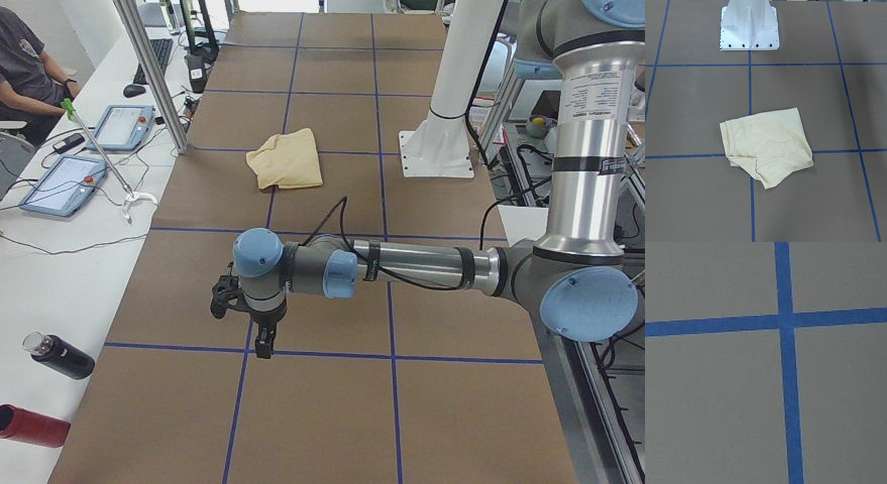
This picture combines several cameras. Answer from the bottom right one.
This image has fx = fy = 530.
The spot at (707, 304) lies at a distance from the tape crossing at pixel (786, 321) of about 2.2 in.
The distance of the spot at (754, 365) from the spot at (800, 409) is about 1.7 in.
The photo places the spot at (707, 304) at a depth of 14.2 in.
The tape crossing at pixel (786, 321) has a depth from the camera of 14.3 in.
